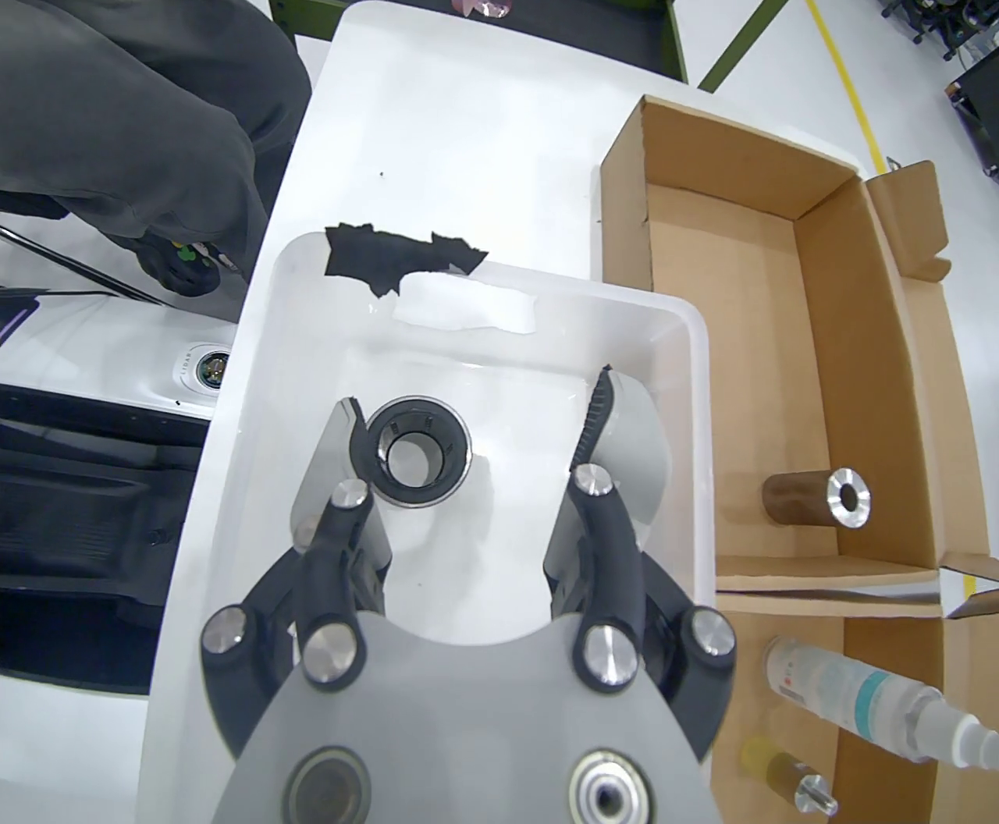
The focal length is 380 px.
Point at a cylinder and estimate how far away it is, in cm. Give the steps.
Position in the image: (823, 496)
Endpoints: (816, 470), (816, 525)
Apparent size = 525 - 470 = 55 px
Physical size ≈ 3.6 cm
Depth = focal length * physical size / apparent size = 380 * 3.6 / 55 = 24.9 cm
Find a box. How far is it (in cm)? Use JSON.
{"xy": [813, 273], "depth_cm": 32.0}
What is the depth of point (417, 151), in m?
0.290
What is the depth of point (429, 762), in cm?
4.6
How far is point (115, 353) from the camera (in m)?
0.428
